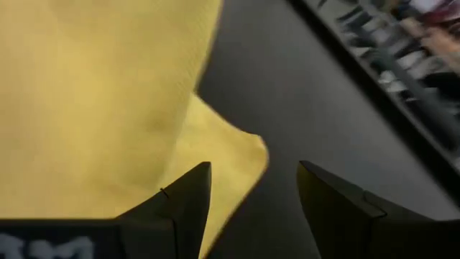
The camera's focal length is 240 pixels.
1. What is the depth gap between the gripper fingertips and the yellow towel at pixel (109, 128), along the approach direction only?
Options: 26 mm | 14 mm
26 mm
2. Would you say the end effector should go up or down, in its camera view, to point directly at the yellow towel at pixel (109, 128)?
Options: down | up
up
3. How far across, left or right, is the yellow towel at pixel (109, 128) from the jaws?
Options: left by 79 mm | right by 79 mm
left by 79 mm
